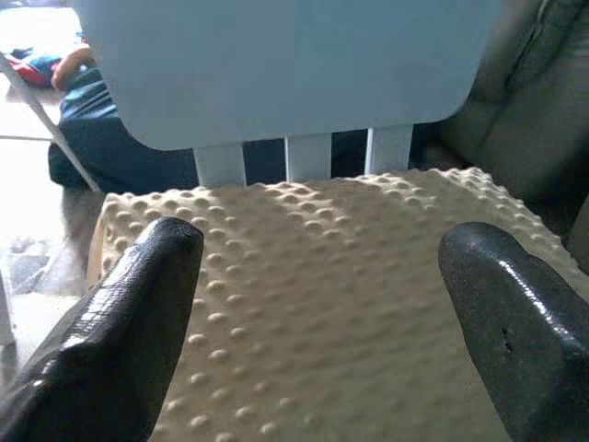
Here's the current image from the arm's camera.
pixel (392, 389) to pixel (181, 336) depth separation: 143 mm.
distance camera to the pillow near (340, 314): 256 mm.
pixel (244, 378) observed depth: 227 mm.
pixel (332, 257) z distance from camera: 284 mm.
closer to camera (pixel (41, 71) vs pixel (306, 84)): Pixel (306, 84).
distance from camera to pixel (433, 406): 229 mm.
